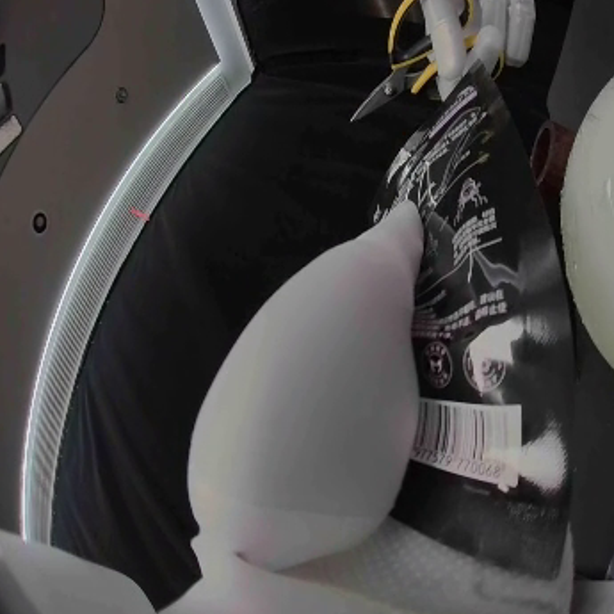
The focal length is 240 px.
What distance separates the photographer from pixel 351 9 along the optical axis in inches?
27.70

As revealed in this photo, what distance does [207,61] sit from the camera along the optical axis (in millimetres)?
967

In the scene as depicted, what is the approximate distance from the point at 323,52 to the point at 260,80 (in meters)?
0.425

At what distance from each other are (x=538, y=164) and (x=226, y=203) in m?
0.968

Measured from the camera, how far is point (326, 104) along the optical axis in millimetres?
905

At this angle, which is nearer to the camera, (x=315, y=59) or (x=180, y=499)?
(x=180, y=499)

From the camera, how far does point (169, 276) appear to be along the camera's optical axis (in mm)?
897

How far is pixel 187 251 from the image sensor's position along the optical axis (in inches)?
35.51

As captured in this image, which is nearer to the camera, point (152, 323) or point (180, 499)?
point (180, 499)

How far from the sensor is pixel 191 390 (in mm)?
718

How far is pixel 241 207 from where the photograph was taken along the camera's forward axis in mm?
878

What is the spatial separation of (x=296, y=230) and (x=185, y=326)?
461mm

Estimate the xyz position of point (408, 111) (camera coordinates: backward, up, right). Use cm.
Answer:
(-75.0, 60.9, 37.7)

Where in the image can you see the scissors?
[426,34]

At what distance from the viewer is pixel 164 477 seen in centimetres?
66.6

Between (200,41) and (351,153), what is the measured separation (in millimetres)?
958

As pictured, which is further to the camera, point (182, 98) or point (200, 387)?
point (182, 98)

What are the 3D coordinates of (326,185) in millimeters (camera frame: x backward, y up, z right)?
(-773, 328, 60)

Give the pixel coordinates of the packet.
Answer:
(476, 294)
